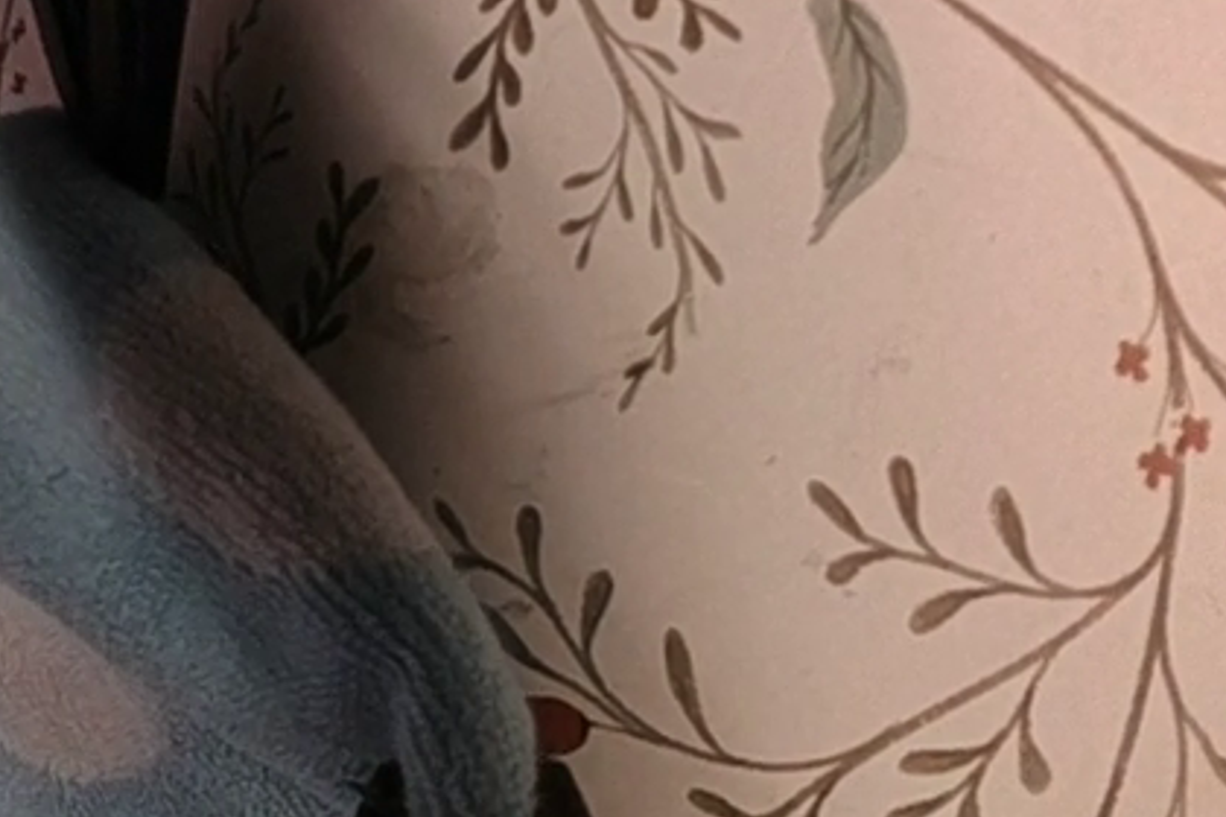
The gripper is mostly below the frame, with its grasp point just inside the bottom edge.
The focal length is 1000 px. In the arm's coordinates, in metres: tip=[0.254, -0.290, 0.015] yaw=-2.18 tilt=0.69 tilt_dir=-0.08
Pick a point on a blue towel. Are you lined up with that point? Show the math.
Blue towel: at (89, 620)
Going straight down, the gripper lands at: (524, 760)
Offset right in the picture ≈ -0.046 m
Offset up in the picture ≈ 0.015 m
Picture right, in the arm's axes = (cos(yaw), sin(yaw)) = (cos(-2.18), sin(-2.18)) = (-0.572, -0.820)
Picture up, in the arm's axes = (-sin(yaw), cos(yaw)) = (0.820, -0.572)
Move = offset right × picture right + offset up × picture up = -0.046 × (-0.572, -0.820) + 0.015 × (0.820, -0.572) = (0.039, 0.029) m
Goal = tip + move = (0.254, -0.290) + (0.039, 0.029) = (0.293, -0.261) m
Distance to move = √(0.039² + 0.029²) = 0.049 m
Lined up (within 0.02 m)? 0.049 ≥ 0.02, so no
